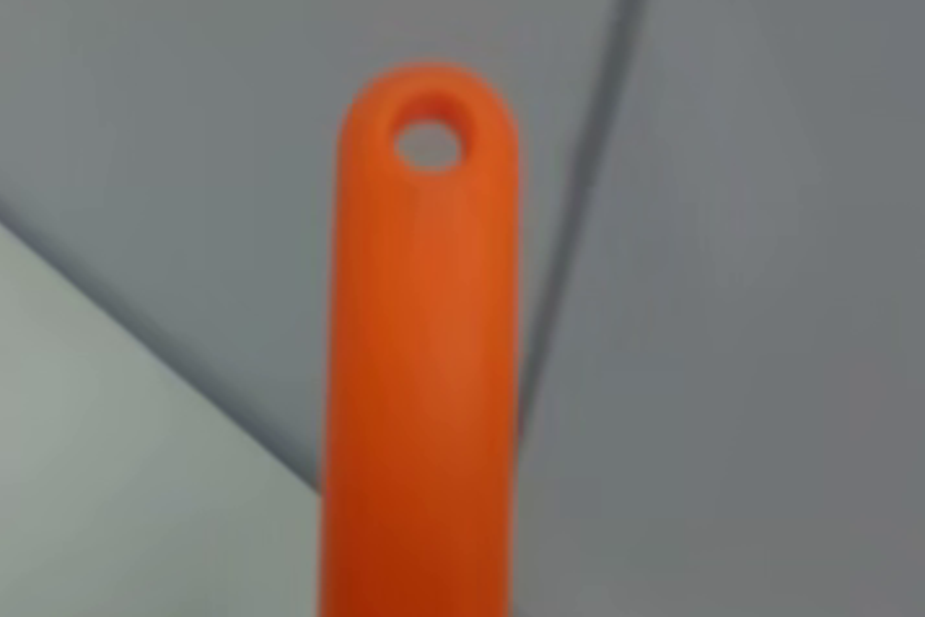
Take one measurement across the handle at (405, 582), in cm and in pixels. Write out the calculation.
Real size ≈ 1.3 cm
Opposite edges: (322, 579), (506, 586)
Size in pixels = √((506 - 322)² + (586 - 579)²) = 184 px
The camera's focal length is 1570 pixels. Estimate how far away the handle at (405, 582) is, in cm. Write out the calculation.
Distance from the camera = focal length × real size / size in pixels = 1570 × 1.3 / 184 = 11.1 cm
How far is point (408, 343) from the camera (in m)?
0.110
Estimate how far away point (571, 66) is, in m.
0.240
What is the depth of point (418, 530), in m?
0.108
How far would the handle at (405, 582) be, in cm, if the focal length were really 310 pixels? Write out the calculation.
Distance from the camera = focal length × real size / size in pixels = 310 × 1.3 / 184 = 2.2 cm
